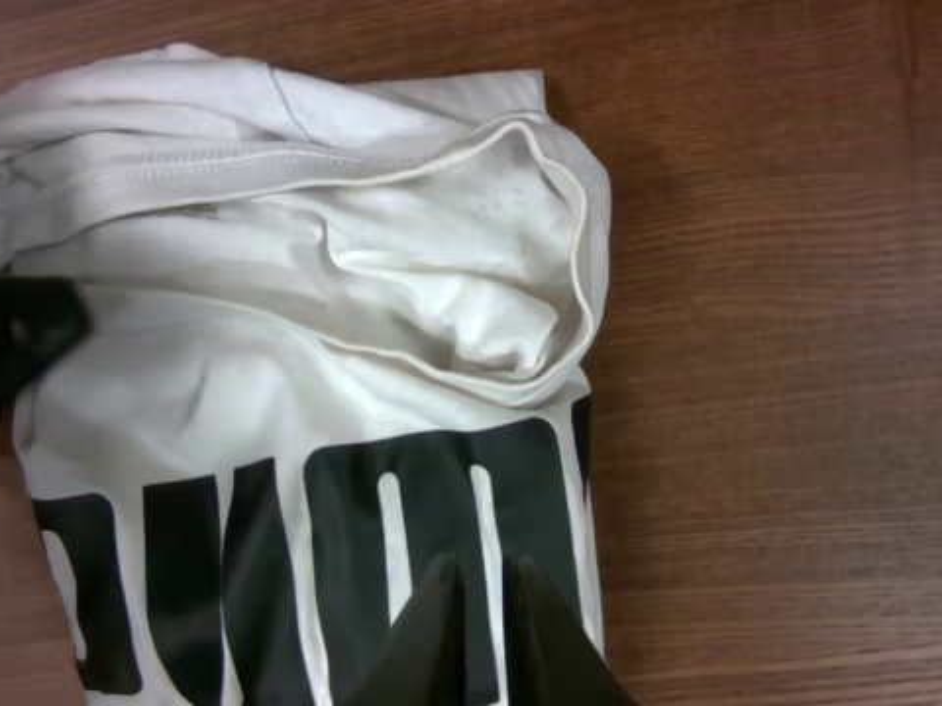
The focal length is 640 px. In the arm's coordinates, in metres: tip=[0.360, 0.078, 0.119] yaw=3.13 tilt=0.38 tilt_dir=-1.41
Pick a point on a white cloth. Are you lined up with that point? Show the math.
White cloth: at (326, 238)
Where the gripper would land: (520, 437)
Gap right in the picture ≈ -0.067 m
Gap up in the picture ≈ 0.065 m
Picture right, in the arm's axes = (cos(yaw), sin(yaw)) = (cos(3.13), sin(3.13)) = (-1.000, 0.012)
Picture up, in the arm's axes = (-sin(yaw), cos(yaw)) = (-0.012, -1.000)
Move = gap right × picture right + gap up × picture up = -0.067 × (-1.000, 0.012) + 0.065 × (-0.012, -1.000) = (0.066, -0.066) m
New position = tip + move = (0.360, 0.078) + (0.066, -0.066) = (0.426, 0.012) m
Length of the move = √(0.066² + (-0.066)²) = 0.093 m
Lined up (within 0.02 m)? 0.093 ≥ 0.02, so no
